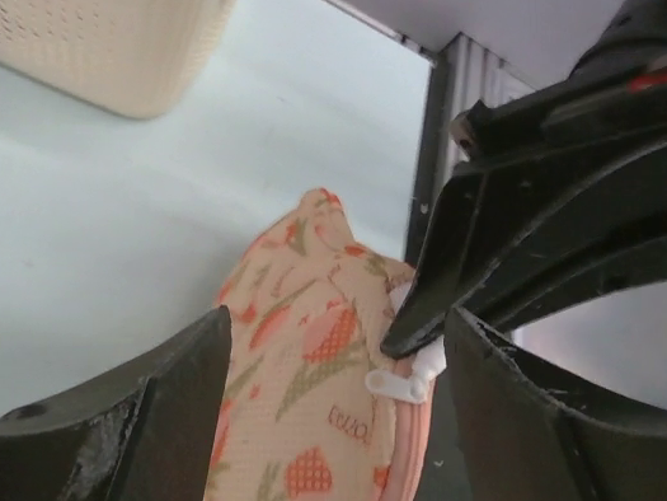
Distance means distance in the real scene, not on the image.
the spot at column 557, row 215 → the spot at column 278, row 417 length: 0.13 m
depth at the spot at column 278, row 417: 0.20 m
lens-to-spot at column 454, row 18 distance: 0.68 m
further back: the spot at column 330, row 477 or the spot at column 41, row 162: The spot at column 41, row 162
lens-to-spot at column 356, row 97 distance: 0.58 m
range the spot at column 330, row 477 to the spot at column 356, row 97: 0.48 m
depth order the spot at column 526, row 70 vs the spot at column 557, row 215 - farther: The spot at column 526, row 70
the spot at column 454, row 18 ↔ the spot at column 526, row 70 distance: 0.14 m
